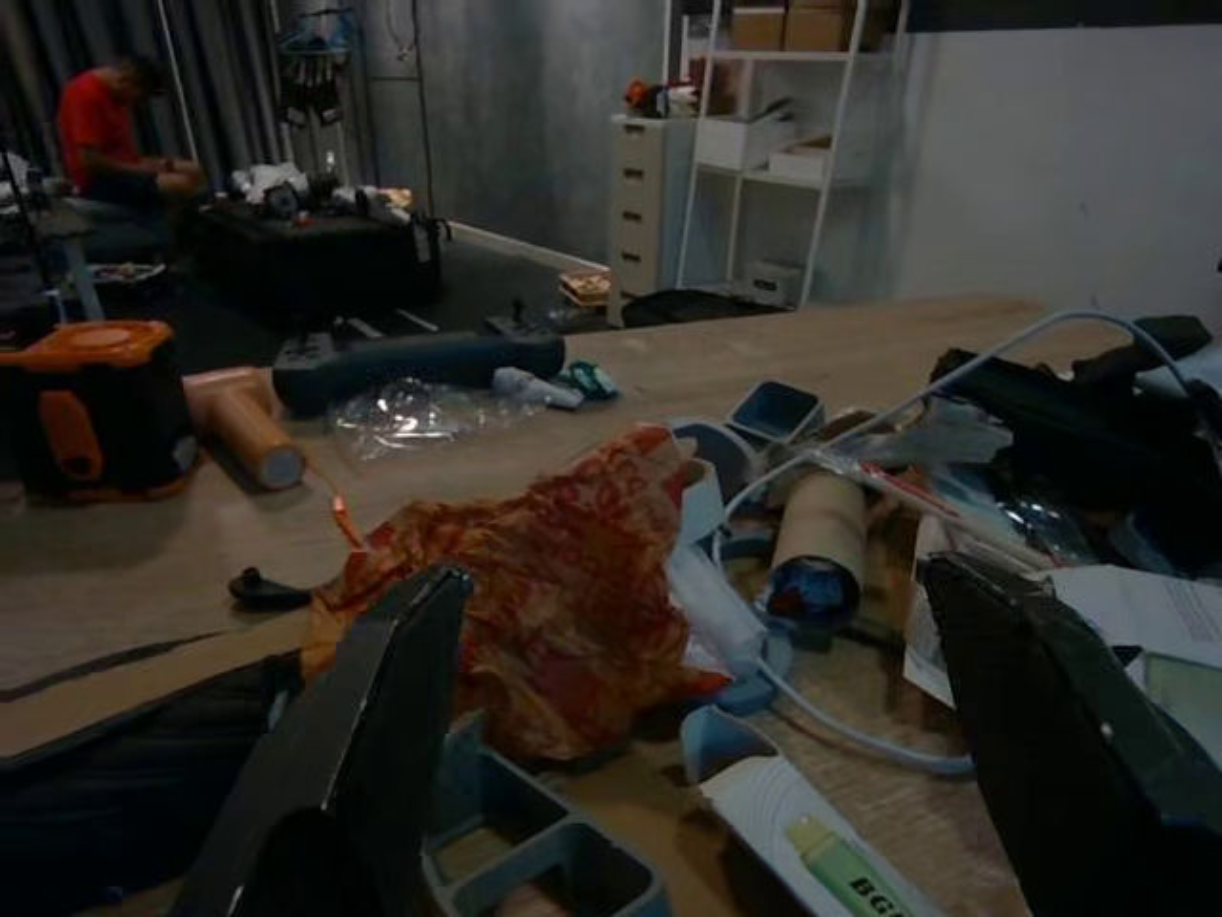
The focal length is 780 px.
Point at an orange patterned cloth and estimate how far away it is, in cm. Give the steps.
Pixel: (545, 583)
Opposite edges: (475, 502), (561, 759)
Apparent span = √((561 - 475)² + (759 - 502)²) = 271 px
Actual span ≈ 10.2 cm
Depth = focal length · actual span / apparent span = 780 · 10.2 / 271 = 29.4 cm
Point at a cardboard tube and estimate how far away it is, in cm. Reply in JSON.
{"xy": [818, 545], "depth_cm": 32.6}
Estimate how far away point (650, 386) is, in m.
0.596
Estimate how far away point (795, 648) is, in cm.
33.2
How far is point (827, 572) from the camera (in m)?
0.323
